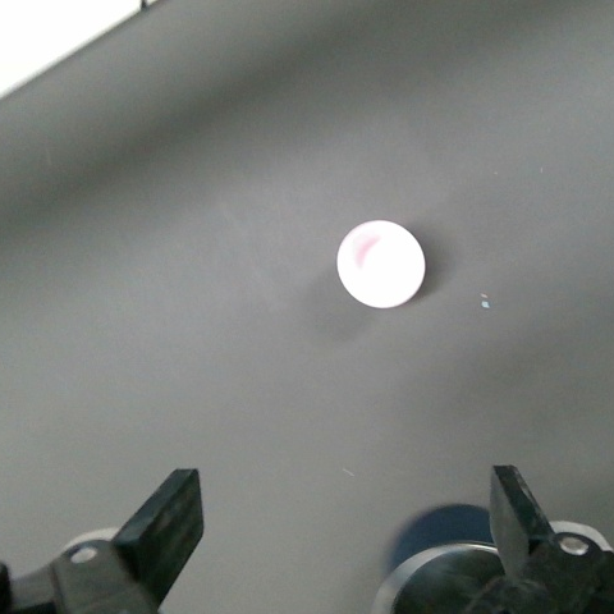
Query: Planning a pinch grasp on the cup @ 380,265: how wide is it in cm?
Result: 8.7
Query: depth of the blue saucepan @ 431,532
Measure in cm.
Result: 51.9
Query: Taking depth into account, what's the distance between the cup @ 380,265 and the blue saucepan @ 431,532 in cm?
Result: 28.5
